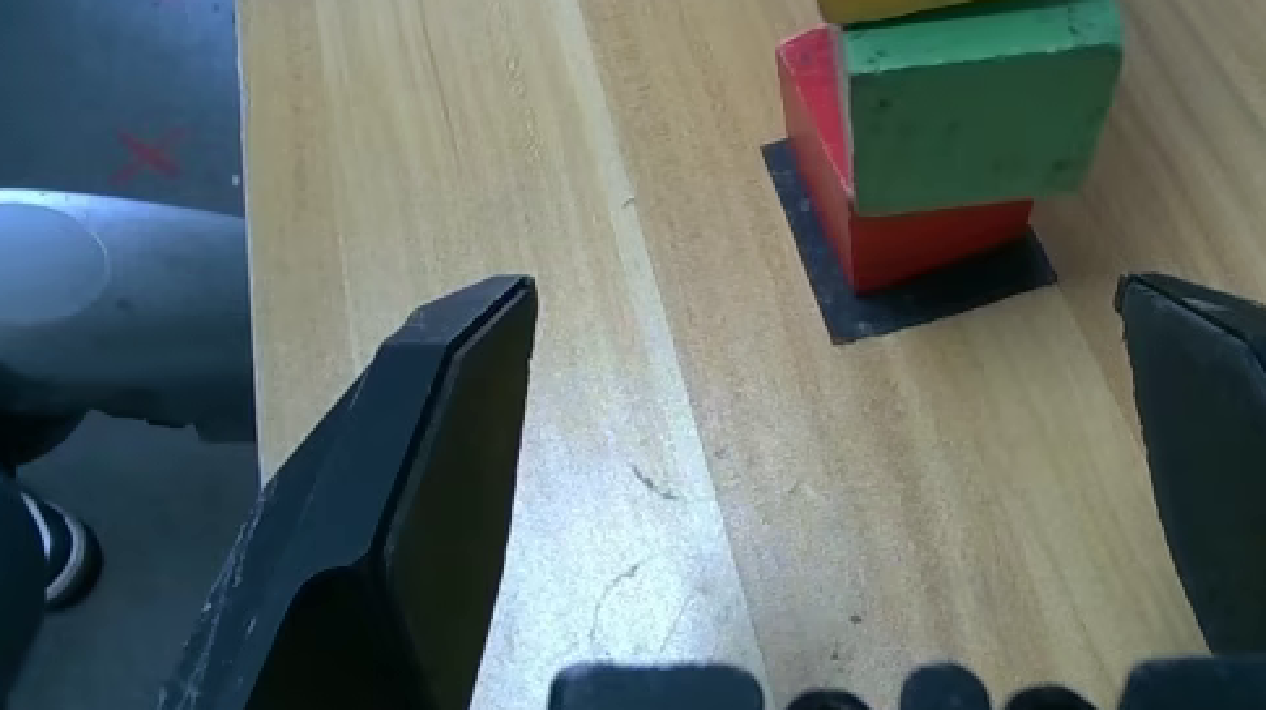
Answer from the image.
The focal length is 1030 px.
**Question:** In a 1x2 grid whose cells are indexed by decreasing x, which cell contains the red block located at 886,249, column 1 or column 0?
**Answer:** column 0

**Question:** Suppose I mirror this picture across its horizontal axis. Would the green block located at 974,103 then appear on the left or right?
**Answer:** right

